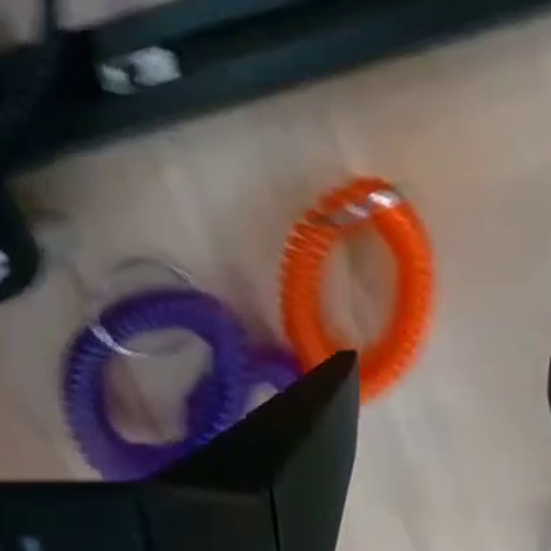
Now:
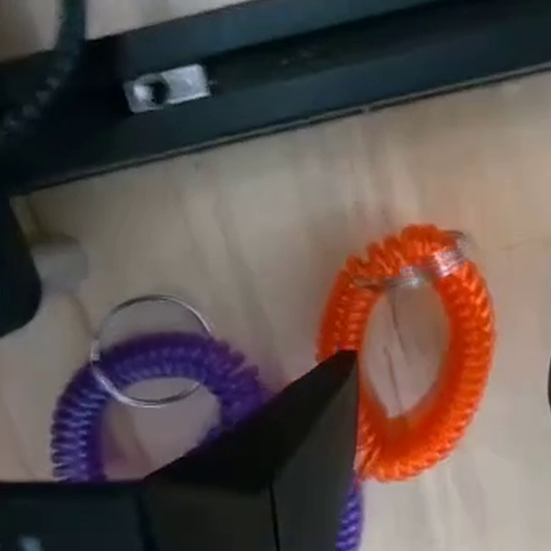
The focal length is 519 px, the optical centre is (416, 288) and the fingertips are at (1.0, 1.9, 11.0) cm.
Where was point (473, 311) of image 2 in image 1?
[418, 255]
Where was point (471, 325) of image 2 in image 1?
[417, 267]
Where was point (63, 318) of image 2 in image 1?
[59, 281]
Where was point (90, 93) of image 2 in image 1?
[72, 79]
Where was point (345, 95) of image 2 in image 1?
[296, 68]
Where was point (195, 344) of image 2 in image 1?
[185, 299]
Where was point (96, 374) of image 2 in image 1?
[96, 332]
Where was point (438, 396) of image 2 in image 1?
[391, 326]
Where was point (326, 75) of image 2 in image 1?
[281, 51]
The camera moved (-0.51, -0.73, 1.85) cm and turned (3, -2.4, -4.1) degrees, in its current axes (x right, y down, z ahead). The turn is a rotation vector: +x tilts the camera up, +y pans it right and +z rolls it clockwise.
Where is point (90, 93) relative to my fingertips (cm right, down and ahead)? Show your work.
In image 1: (72, 79)
Lens distortion: small
Corrected for the turn = (72, 79) rotated by (-3, 2.4, 4.1) degrees = (123, 93)
Parallax in x = 123 - 90 = 33 px
Pixels from centre = 123 - 416 = -293 px
Depth = (focal length * move right - pixels from centre * move ahead) / parallax = (519 * (-0.51) - (-293) * 1.85) / 33 = (-264.69 - (-542.05)) / 33 = 277.36 / 33 = 8.4 cm
Right of the camera = (x - centre x) * depth / focal length = (90 - 416) * 8.4 / 519 = -5.3 cm
Down from the camera = (y - centre y) * depth / focal length = (93 - 288) * 8.4 / 519 = -3.2 cm
From the fingertips = (right, down, depth) - fingertips = (-5.3, -3.2, 8.4) - (1.0, 1.9, 11.0) = (-6.3, -5.1, -2.6) cm
Would closing now pinch that exact spot? no
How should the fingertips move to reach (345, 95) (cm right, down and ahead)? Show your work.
In image 1: (296, 68)
Lens distortion: small, but the shift is too small to rely on once the turn is undone
Estimated depth: about 9.3 cm
Right of the camera = (x - centre x) * depth / focal length = (345 - 416) * 9.3 / 519 = -1.3 cm
Down from the camera = (y - centre y) * depth / focal length = (95 - 288) * 9.3 / 519 = -3.5 cm
From the fingertips = (right, down, depth) - fingertips = (-1.3, -3.5, 9.3) - (1.0, 1.9, 11.0) = (-2.3, -5.4, -1.7) cm
Would closing now pinch that exact spot? no
